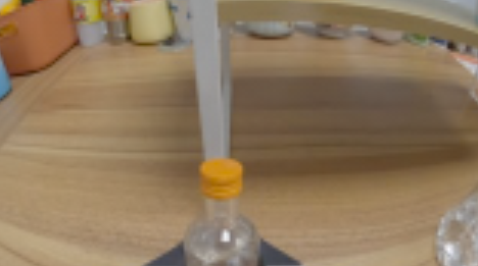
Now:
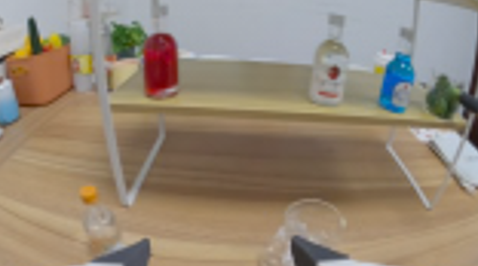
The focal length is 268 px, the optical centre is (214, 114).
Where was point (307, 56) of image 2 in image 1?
hidden
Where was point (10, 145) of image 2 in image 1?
[1, 129]
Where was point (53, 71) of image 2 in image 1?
[51, 24]
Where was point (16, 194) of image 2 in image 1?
[13, 212]
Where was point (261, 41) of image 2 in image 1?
out of view
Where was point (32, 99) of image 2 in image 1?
[25, 65]
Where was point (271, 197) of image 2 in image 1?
[410, 162]
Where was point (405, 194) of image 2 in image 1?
out of view
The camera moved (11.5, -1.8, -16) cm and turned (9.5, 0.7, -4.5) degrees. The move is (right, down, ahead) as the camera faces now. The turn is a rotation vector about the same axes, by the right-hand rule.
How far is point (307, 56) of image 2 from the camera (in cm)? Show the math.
Match in image 1: hidden, so can't triangulate
Depth ~ 204.4 cm
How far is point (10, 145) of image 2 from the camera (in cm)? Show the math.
Match in image 1: (1, 129)
Lens distortion: too large to triangulate
Depth ~ 46.5 cm
